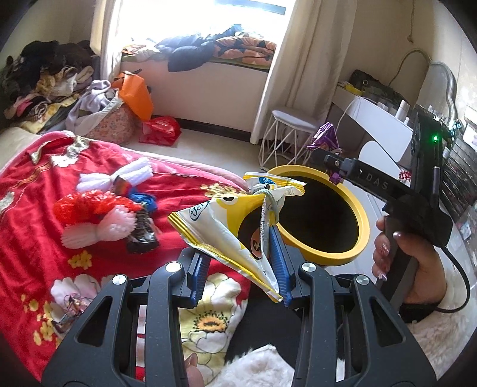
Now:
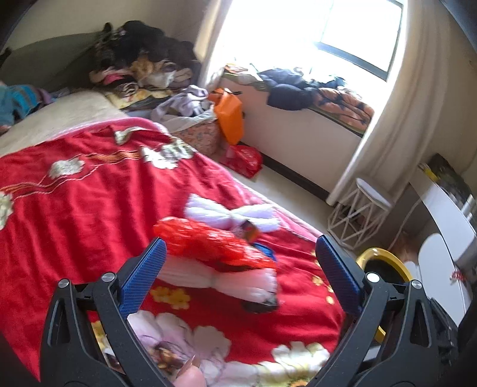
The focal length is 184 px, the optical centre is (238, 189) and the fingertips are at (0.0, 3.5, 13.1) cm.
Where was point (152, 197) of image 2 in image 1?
[58, 191]
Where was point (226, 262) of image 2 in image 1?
[94, 212]
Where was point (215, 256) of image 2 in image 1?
[87, 211]
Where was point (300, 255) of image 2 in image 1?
[187, 192]
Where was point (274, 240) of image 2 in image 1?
[160, 187]
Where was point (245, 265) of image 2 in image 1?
[103, 209]
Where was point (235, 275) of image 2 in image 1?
[103, 221]
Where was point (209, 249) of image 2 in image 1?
[81, 207]
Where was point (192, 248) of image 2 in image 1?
[75, 213]
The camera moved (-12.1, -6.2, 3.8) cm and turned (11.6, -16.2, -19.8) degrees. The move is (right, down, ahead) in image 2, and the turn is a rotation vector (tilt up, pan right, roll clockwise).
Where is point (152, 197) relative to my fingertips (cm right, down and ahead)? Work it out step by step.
Same point in image 1: (58, 191)
Lens distortion: too large to triangulate
Depth: about 29.3 cm
Right of the camera: about -14.8 cm
Down from the camera: about 1.3 cm
Offset = (right, down, depth) - fingertips = (-14.8, 1.3, 29.3) - (0.0, 3.5, 13.1) = (-14.8, -2.2, 16.2) cm
Would closing now pinch that exact spot? no
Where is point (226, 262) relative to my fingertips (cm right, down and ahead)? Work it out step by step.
Same point in image 1: (94, 212)
Lens distortion: too large to triangulate
Depth: about 18.6 cm
Right of the camera: about -1.3 cm
Down from the camera: about 7.8 cm
Offset = (right, down, depth) - fingertips = (-1.3, 7.8, 18.6) - (0.0, 3.5, 13.1) = (-1.3, 4.3, 5.5) cm
Would closing now pinch that exact spot? no
